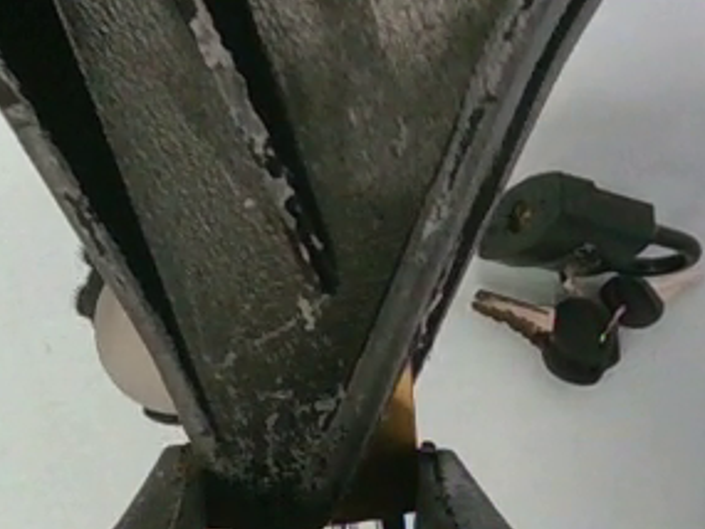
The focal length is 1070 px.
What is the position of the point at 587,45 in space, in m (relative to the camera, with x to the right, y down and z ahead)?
(0.108, -0.100, 0.503)

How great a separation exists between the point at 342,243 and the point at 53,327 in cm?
27.0

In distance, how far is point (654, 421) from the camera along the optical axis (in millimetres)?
467

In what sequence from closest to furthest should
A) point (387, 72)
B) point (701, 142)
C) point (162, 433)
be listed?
point (387, 72) < point (162, 433) < point (701, 142)

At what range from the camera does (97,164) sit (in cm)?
11.8

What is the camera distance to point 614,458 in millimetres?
453

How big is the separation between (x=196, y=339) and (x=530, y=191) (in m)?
0.310

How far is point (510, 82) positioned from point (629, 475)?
37.9cm

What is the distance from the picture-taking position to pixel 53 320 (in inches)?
14.44

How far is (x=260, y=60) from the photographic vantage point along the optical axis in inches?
4.45

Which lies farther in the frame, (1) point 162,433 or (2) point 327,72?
(1) point 162,433

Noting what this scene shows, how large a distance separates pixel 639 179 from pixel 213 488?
0.406 metres

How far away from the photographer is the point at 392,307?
118 millimetres

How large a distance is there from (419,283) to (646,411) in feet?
1.234

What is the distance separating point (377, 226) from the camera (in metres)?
0.116

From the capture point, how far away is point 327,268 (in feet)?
0.388

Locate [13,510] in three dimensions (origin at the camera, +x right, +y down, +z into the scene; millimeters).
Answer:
(-113, 82, 345)

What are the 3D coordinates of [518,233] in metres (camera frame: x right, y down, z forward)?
(0.065, -0.012, 0.421)

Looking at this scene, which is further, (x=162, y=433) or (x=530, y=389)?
(x=530, y=389)

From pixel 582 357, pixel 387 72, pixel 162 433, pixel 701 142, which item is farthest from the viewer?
pixel 701 142

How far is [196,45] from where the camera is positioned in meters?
0.114

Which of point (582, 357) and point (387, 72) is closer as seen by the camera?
point (387, 72)
